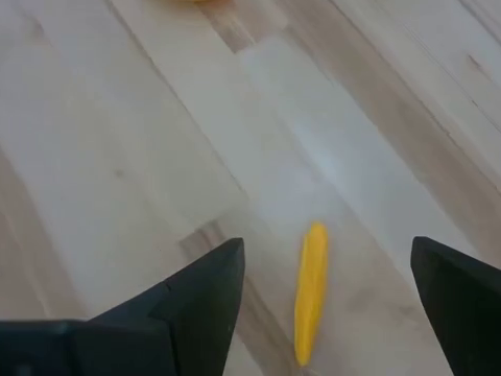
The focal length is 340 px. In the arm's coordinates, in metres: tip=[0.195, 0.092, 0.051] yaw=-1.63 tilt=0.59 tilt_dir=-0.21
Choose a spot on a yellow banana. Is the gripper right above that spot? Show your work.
Yellow banana: pixel (311, 288)
Spot straight below the gripper: (303, 255)
Error right in the picture ~ 0.004 m
Error up in the picture ~ -0.018 m
Picture right, in the arm's axes = (cos(yaw), sin(yaw)) = (cos(-1.63), sin(-1.63)) = (-0.059, -0.998)
Picture up, in the arm's axes = (-sin(yaw), cos(yaw)) = (0.998, -0.059)
Move = error right * picture right + error up * picture up = 0.004 * (-0.059, -0.998) + (-0.018) * (0.998, -0.059) = (-0.018, -0.003) m
Target = tip + move = (0.195, 0.092) + (-0.018, -0.003) = (0.177, 0.089) m
Distance to move = sqrt((-0.018)**2 + (-0.003)**2) = 0.018 m
Lined up (within 0.02 m)? 0.018 < 0.02, so yes
